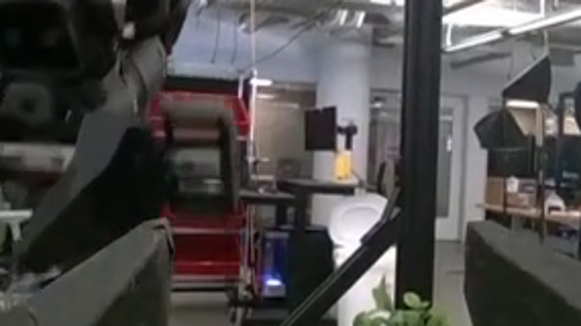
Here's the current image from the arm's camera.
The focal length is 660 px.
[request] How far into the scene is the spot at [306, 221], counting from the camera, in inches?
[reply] 150.8
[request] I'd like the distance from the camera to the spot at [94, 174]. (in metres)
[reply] 0.258
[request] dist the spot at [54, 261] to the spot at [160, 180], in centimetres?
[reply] 6.2
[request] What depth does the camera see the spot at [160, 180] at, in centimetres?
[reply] 28.8
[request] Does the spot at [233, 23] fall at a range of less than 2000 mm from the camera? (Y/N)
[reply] N
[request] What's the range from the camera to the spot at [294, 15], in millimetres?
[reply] 5209
